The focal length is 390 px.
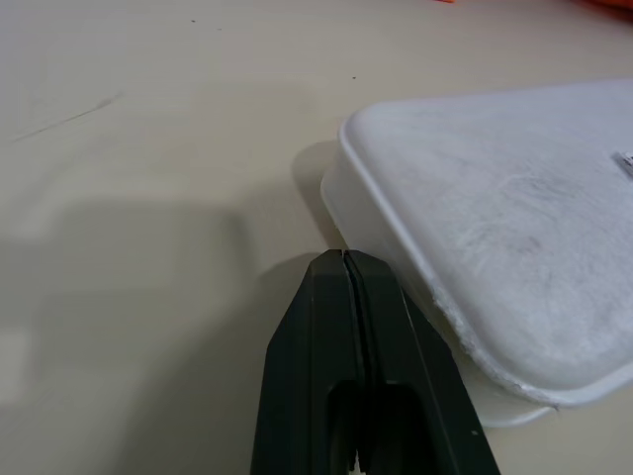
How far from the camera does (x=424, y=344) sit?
63mm

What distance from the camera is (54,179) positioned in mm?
109

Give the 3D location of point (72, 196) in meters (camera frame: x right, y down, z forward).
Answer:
(-0.068, -0.012, 0.107)

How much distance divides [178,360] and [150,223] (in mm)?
41

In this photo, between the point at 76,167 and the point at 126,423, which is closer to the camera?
the point at 126,423

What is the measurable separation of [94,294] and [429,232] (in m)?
0.078

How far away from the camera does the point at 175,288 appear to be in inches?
3.78

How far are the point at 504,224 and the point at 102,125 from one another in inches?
4.84

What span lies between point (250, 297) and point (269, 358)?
0.037 meters

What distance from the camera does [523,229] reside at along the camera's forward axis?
0.087 metres

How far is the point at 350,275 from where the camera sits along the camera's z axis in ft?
0.258

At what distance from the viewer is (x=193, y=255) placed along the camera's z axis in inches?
4.05

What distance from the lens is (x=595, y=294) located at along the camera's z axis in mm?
79

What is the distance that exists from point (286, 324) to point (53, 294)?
6.0 centimetres

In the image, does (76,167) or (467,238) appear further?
(76,167)

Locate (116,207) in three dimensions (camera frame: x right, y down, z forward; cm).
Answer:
(-5.5, -0.9, 10.8)

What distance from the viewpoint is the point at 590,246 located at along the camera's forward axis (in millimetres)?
88

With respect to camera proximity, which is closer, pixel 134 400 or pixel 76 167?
pixel 134 400

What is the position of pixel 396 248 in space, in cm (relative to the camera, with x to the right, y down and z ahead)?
(1.7, 0.2, 8.3)

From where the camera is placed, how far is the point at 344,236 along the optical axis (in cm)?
10.4

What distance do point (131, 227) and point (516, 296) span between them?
0.094 meters
